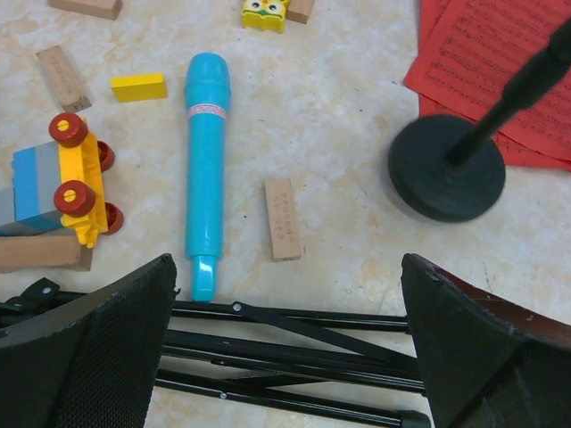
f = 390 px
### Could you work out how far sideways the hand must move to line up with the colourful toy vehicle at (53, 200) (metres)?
left by 0.186 meters

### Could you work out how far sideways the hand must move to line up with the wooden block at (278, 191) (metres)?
left by 0.010 meters

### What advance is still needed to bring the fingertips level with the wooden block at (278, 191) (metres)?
0.163 meters

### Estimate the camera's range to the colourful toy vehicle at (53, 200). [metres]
0.302 meters

